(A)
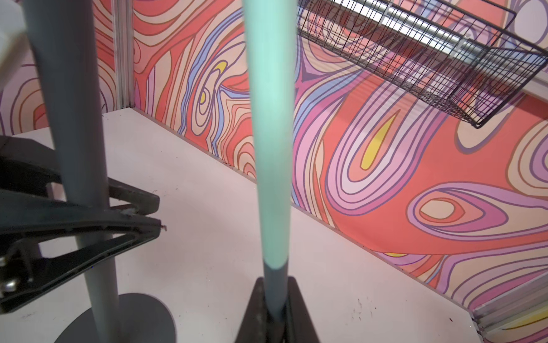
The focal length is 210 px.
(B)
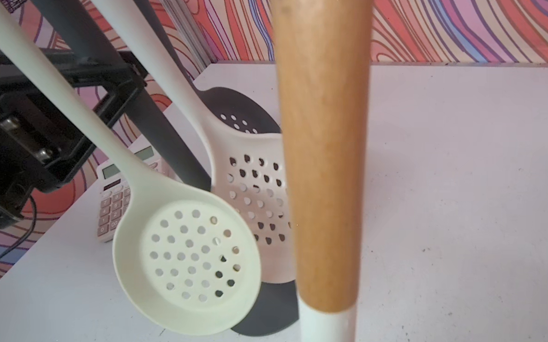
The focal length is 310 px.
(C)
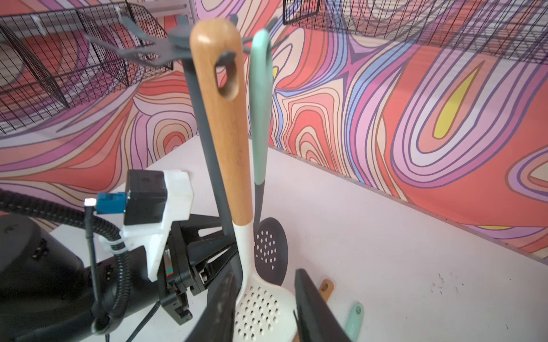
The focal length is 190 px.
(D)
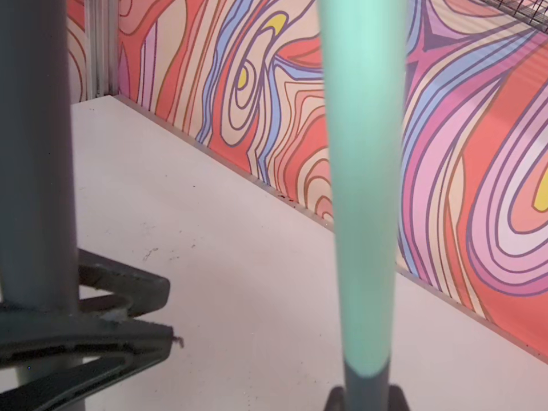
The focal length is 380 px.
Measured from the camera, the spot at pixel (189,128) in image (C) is 793 millimeters away.
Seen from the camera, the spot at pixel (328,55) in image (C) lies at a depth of 492 millimeters.
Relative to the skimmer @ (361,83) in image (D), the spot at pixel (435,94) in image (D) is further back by 448 millimeters.
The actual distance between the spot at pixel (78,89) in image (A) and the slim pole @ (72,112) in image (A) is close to 11 millimeters.
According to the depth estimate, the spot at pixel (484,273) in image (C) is 415 millimeters from the camera.
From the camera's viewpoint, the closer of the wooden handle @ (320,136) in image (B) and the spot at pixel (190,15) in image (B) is the wooden handle @ (320,136) in image (B).
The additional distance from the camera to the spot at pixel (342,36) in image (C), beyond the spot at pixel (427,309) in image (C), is 82 millimeters.
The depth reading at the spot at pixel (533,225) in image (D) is 478 millimeters.
